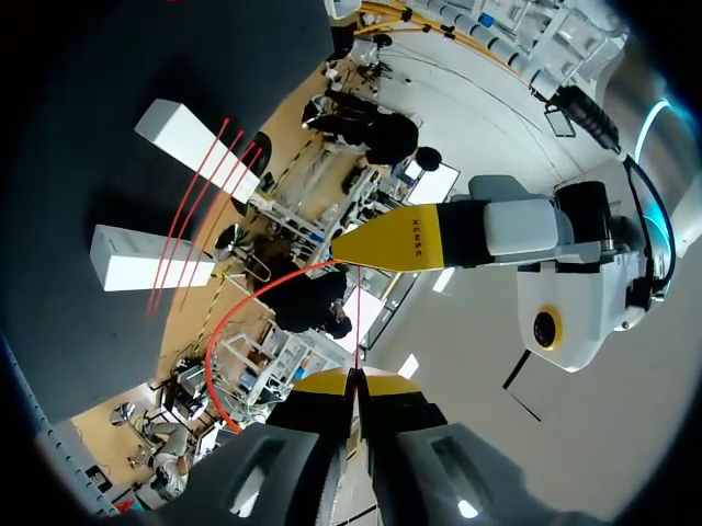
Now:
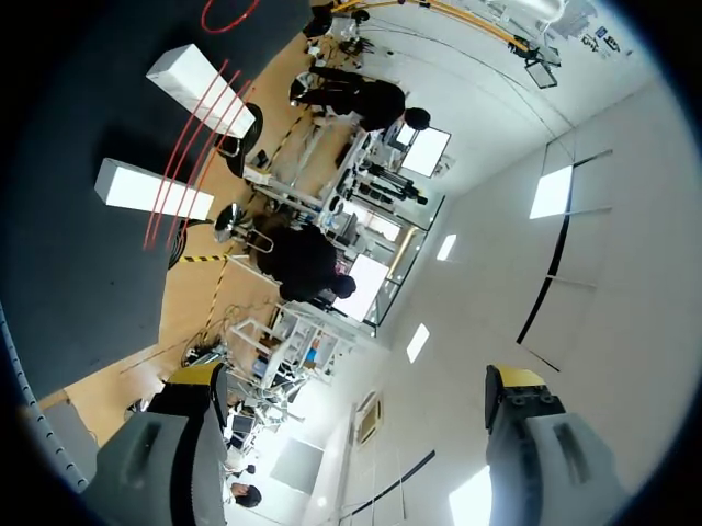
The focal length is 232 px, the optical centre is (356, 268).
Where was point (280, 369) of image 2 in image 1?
[267, 384]
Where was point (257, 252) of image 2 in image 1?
[254, 279]
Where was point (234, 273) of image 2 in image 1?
[230, 292]
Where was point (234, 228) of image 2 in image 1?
[234, 249]
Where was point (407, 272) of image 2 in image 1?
[402, 299]
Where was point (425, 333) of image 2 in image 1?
[414, 364]
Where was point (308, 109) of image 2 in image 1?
[319, 133]
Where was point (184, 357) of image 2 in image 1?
[174, 367]
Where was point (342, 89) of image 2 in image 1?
[356, 119]
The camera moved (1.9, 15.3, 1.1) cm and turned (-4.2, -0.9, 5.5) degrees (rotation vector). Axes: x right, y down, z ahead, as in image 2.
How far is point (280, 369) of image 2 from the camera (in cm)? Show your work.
Same point in image 1: (267, 384)
Lens distortion: too large to triangulate
Depth by eye ≈ 490.2 cm
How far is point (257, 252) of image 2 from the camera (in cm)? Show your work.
Same point in image 1: (254, 279)
Lens distortion: too large to triangulate
Depth by eye ≈ 160.8 cm
